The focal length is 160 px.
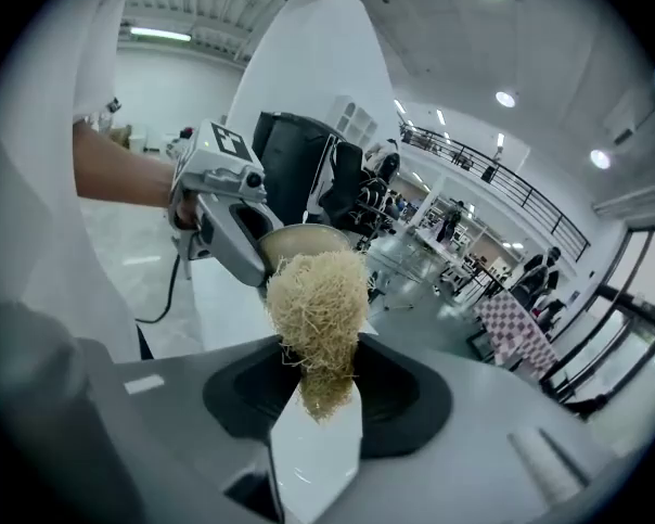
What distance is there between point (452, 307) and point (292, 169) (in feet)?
9.474

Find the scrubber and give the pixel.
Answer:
(317, 307)

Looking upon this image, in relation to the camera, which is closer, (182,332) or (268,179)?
(182,332)

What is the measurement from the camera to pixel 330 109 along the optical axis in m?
2.120

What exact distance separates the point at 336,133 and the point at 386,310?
5.561ft

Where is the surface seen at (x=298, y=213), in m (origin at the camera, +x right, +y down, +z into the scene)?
(-0.294, -0.496, 1.622)

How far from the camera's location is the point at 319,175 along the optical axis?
1.448 metres

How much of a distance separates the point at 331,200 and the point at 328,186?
0.248 m

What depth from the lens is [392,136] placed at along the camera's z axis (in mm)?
3198

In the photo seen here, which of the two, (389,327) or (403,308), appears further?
(403,308)

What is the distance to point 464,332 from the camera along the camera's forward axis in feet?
5.794

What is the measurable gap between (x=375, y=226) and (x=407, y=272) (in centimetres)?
129.7

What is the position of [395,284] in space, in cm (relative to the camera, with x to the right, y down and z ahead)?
(82.5, 28.3, 192.3)

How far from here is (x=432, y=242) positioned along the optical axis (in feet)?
4.019

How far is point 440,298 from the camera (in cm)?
223.6

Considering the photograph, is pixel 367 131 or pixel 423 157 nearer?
pixel 367 131

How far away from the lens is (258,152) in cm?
142.6

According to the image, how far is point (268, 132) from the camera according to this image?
1.324m
